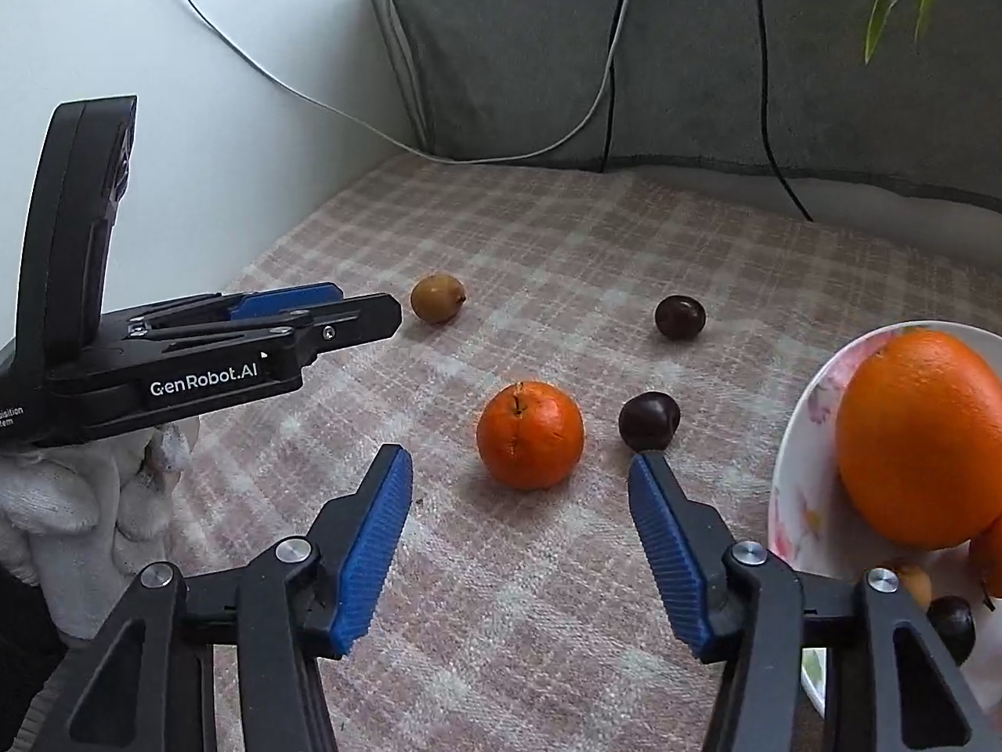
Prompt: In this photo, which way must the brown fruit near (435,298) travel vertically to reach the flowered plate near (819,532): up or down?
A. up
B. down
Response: B

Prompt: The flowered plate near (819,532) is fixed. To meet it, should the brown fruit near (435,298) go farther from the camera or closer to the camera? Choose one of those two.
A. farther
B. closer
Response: B

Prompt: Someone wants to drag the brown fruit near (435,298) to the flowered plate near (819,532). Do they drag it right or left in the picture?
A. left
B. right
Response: B

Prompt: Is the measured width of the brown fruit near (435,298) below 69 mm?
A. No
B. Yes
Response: B

